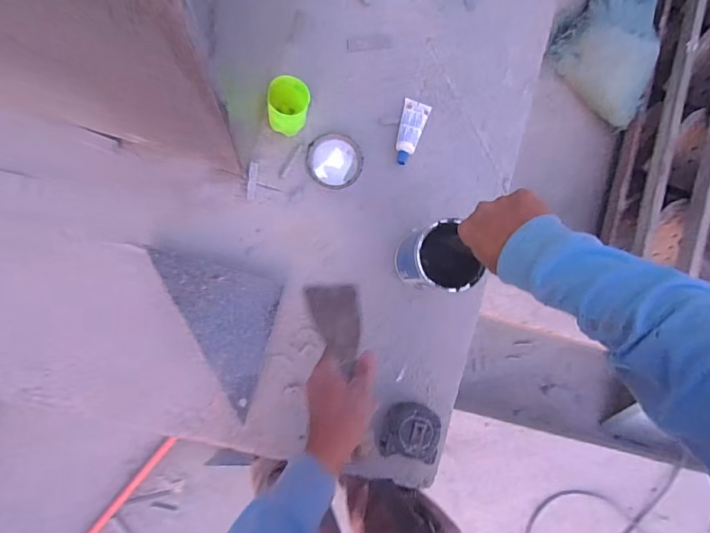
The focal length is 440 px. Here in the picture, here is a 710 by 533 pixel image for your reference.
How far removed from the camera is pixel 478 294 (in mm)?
717

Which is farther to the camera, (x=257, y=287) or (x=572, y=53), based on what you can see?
(x=572, y=53)

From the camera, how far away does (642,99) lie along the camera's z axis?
5.159ft

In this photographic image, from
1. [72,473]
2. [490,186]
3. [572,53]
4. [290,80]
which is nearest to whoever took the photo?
[290,80]

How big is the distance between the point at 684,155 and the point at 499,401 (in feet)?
3.320

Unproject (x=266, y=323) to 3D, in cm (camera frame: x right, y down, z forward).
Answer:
(-13.2, 8.4, 65.1)

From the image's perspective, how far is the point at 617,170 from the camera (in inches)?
63.77

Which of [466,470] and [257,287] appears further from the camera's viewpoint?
[466,470]

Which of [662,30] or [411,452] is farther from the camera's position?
[662,30]

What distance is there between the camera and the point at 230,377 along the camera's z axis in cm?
63.6

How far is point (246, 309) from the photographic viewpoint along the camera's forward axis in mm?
654

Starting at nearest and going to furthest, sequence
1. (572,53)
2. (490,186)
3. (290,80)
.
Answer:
(290,80)
(490,186)
(572,53)

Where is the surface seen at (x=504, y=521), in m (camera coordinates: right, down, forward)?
(0.449, 0.768, 1.328)

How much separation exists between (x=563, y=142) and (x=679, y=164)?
0.365 metres

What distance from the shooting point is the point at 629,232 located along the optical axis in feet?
4.741

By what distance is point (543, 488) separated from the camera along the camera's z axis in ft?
4.393

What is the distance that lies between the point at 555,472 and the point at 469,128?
44.30 inches

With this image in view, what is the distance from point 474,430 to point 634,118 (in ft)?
4.054

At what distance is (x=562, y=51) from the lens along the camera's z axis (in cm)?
159.9

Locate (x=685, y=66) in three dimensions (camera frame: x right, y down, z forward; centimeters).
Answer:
(109.7, -66.4, 146.0)

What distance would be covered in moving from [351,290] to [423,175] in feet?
0.879

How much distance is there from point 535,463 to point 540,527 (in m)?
0.198

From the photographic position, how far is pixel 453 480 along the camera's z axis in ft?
4.270
